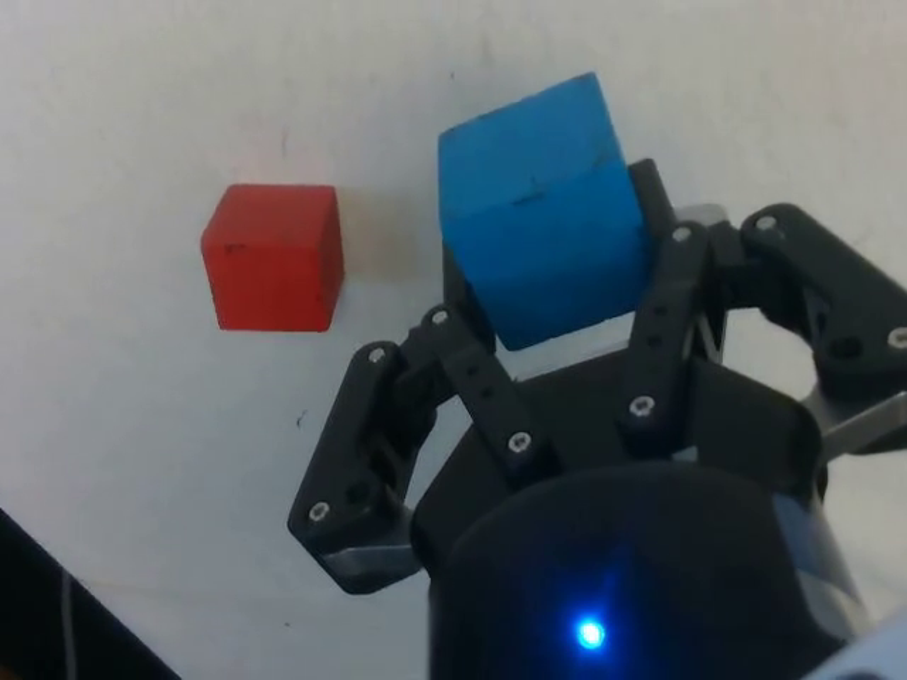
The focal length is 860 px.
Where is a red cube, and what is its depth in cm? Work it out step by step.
Location: (272, 251)
Edge pixels: (272, 186), (272, 330)
Size in pixels = 330 − 186 = 144 px
Actual size ≈ 6.6 cm
Distance = focal length × actual size ÷ size in pixels = 860 × 6.6 ÷ 144 = 39.4 cm
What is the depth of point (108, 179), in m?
0.404
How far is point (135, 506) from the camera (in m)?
0.558
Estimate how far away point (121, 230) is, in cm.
42.2
